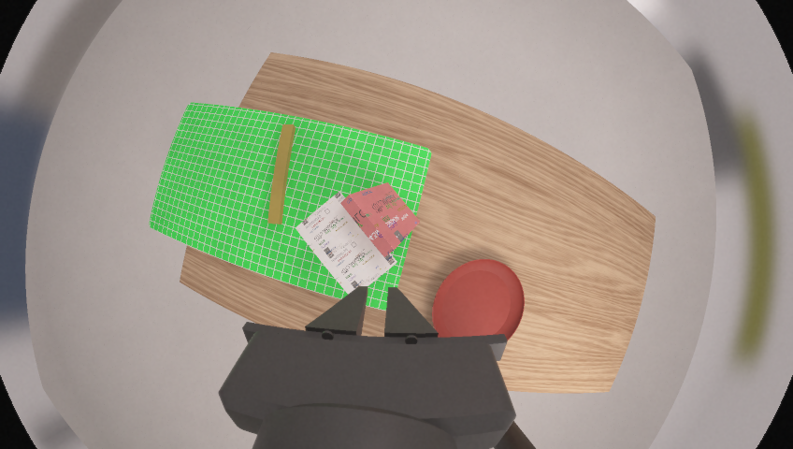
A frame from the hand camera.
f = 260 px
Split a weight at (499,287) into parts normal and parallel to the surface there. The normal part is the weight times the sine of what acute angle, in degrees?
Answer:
about 90 deg
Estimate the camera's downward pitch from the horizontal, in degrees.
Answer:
about 84 deg
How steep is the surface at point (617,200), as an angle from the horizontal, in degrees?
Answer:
about 0 deg
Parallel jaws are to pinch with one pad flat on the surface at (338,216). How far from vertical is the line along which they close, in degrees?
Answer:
about 0 deg
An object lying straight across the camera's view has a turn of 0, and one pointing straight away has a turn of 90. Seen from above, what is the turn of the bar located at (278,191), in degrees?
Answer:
about 86 deg
